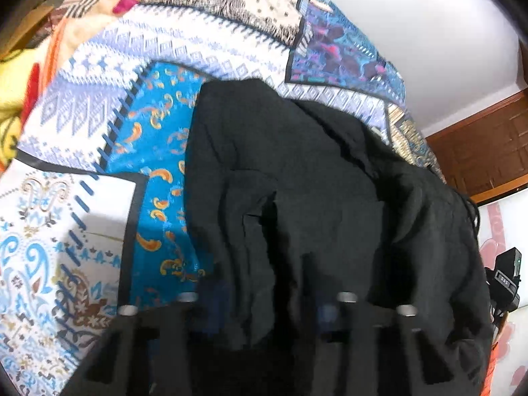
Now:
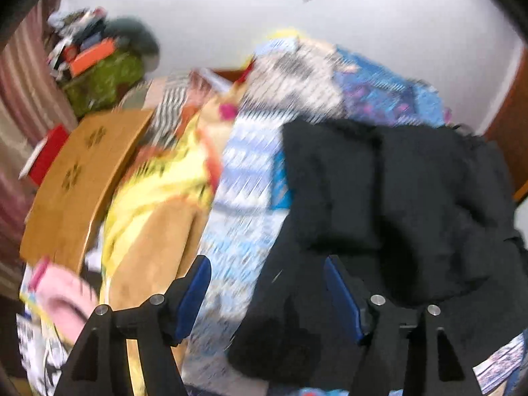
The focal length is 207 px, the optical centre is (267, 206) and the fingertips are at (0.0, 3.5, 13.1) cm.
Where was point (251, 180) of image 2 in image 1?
[90, 101]
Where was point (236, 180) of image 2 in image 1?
[70, 101]
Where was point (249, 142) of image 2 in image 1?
[125, 40]
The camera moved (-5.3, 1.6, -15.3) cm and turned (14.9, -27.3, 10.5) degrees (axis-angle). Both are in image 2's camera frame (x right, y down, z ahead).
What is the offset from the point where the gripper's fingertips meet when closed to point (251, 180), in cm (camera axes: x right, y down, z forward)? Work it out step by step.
Same point in image 1: (90, 101)
Lens distortion: too large to triangulate
Depth ~ 30.4 cm
Right of the camera = (x - centre x) * depth / focal length = (251 - 267) * 30.4 / 207 = -2.3 cm
Down from the camera = (y - centre y) * depth / focal length = (180 - 206) * 30.4 / 207 = -3.8 cm
From the fingertips = (right, down, depth) - fingertips = (-2.3, -3.8, 30.4) - (0.0, 3.5, 13.1) = (-2.3, -7.3, 17.3) cm
Between the fingers? no
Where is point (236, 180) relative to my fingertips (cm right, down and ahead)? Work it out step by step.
Same point in image 1: (70, 101)
Lens distortion: too large to triangulate
Depth ~ 29.9 cm
Right of the camera = (x - centre x) * depth / focal length = (236 - 267) * 29.9 / 207 = -4.5 cm
Down from the camera = (y - centre y) * depth / focal length = (180 - 206) * 29.9 / 207 = -3.8 cm
From the fingertips = (right, down, depth) - fingertips = (-4.5, -3.8, 29.9) - (0.0, 3.5, 13.1) = (-4.5, -7.3, 16.8) cm
Between the fingers? no
